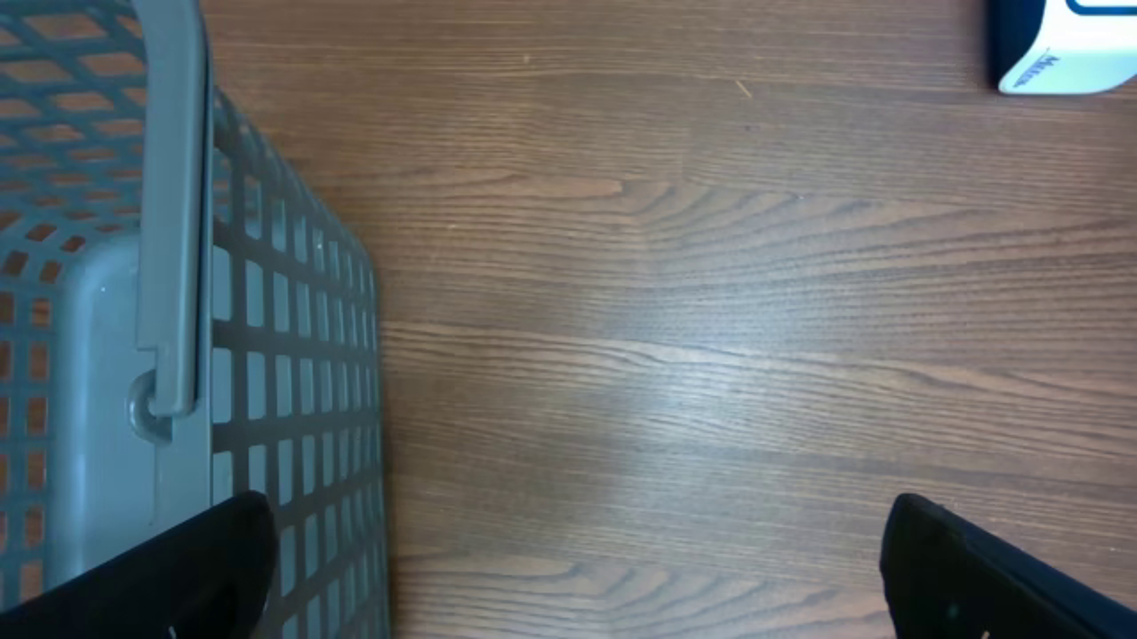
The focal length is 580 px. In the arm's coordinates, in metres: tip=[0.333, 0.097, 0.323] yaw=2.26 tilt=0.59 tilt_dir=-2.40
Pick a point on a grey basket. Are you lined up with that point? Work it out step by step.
Grey basket: pixel (190, 338)
Where the gripper would land: (584, 429)
Error right in the picture ≈ -0.111 m
Error up in the picture ≈ 0.037 m
Picture right, in the arm's axes = (cos(yaw), sin(yaw)) = (cos(2.26), sin(2.26)) = (-0.636, 0.772)
Picture up, in the arm's axes = (-sin(yaw), cos(yaw)) = (-0.772, -0.636)
Move = error right × picture right + error up × picture up = -0.111 × (-0.636, 0.772) + 0.037 × (-0.772, -0.636) = (0.042, -0.109) m
Goal = tip + move = (0.333, 0.097) + (0.042, -0.109) = (0.375, -0.012) m
Length of the move = √(0.042² + (-0.109)²) = 0.117 m
Lined up (within 0.02 m)? 0.117 ≥ 0.02, so no
